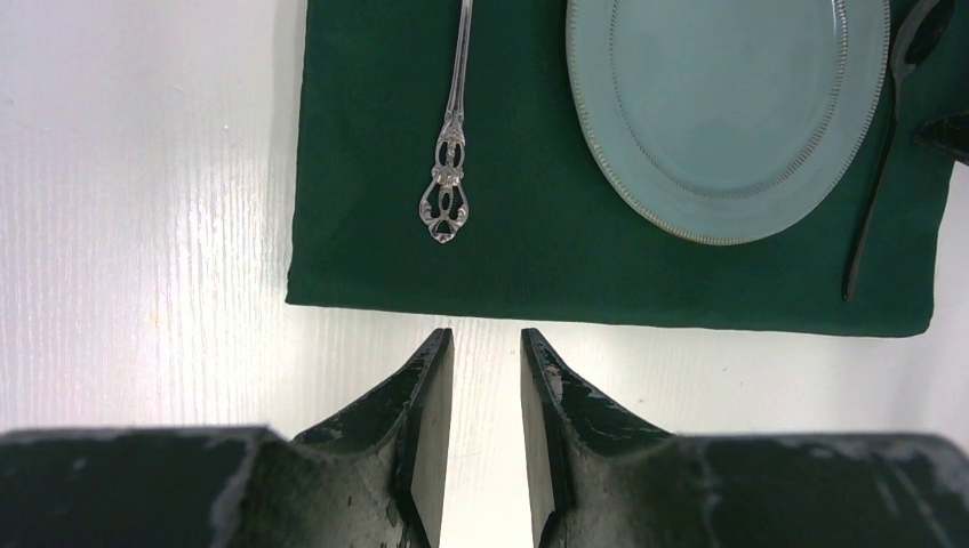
The off-center distance of the green cloth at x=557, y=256 from the gripper centerline is 3.9 cm right.
The distance between the camera and the ornate silver fork comes out to 25.4 cm.
The left/right displacement of the ornate silver fork relative to the tool tip is 2.3 cm left.
The lateral correction needed for the dark spoon at x=917, y=51 is to the right.
The approach depth from the fingertips to the dark spoon at x=917, y=51 is about 24.3 cm.
